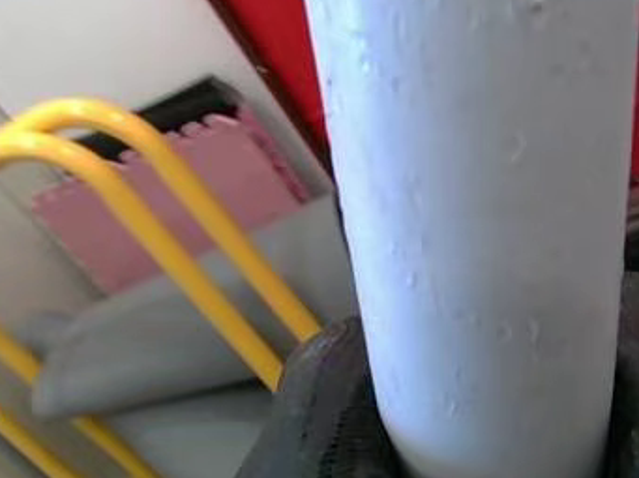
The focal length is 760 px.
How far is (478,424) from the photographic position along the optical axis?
0.203ft

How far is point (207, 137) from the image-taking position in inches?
49.99

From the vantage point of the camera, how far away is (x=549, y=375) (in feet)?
0.20

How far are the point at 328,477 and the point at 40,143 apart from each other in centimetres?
98.9

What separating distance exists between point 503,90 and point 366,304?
0.02 m

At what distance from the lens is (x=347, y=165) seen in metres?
0.06

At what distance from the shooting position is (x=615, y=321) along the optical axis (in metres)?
0.06

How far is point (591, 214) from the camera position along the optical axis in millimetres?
57

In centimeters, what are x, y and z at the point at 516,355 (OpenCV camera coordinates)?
(1.6, 0.9, 5.9)

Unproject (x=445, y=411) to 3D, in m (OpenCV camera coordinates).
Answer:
(0.011, 0.014, 0.062)

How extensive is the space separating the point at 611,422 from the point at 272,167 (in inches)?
48.49

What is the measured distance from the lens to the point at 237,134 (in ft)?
4.13

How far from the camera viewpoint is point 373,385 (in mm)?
74

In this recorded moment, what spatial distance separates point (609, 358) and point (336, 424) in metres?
0.03

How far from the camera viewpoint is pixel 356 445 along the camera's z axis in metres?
0.07

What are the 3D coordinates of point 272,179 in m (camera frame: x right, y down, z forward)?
(-0.076, -0.100, 1.295)
